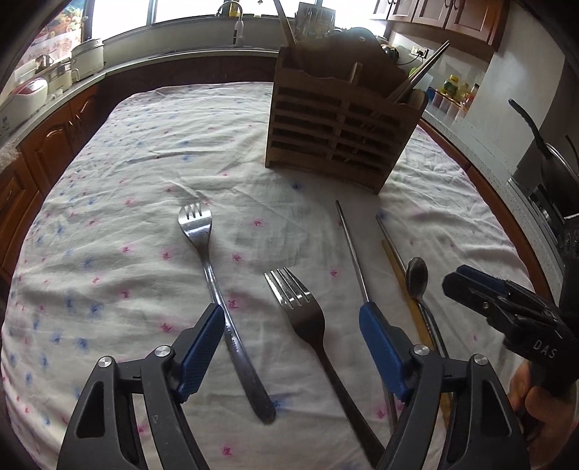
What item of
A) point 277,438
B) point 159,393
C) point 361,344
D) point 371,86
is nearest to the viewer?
point 159,393

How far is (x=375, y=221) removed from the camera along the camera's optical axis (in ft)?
0.778

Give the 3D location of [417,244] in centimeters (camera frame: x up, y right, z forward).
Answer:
(0.4, 14.4, 23.2)

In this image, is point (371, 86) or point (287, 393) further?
point (371, 86)

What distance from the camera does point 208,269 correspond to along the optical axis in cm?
16.7

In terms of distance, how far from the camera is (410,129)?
0.190 meters

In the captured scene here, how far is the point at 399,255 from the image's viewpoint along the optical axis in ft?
0.702

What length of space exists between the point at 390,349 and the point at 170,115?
0.459m

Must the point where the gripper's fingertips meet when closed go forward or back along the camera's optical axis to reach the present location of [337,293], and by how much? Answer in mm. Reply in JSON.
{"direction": "forward", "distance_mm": 48}

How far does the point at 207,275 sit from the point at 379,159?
219 millimetres

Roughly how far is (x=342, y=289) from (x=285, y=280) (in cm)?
4.8

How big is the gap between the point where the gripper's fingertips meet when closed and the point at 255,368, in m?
0.052

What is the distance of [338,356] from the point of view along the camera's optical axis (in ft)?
0.484

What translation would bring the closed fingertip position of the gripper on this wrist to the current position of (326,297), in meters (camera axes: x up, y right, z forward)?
(-0.005, 0.027, 0.044)

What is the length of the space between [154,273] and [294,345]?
122 mm

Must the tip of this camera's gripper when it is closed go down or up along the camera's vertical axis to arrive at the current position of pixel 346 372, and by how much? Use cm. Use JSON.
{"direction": "down", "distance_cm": 5.6}

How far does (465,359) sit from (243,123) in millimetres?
438

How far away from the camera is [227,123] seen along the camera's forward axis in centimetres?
31.3

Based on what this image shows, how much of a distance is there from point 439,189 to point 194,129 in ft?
1.395

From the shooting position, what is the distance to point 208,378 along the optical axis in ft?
0.399

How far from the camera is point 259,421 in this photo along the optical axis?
0.366 feet

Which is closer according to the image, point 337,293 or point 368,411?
point 368,411

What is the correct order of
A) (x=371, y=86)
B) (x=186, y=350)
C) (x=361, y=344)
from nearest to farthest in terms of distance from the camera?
(x=186, y=350) < (x=361, y=344) < (x=371, y=86)

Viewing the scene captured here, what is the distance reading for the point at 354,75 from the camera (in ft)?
0.531

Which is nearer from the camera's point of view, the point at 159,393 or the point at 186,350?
the point at 159,393

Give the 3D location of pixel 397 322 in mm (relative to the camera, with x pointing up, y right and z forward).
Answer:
(-65, 91, 171)

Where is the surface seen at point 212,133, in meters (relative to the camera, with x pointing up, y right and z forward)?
(0.169, -0.118, 0.286)
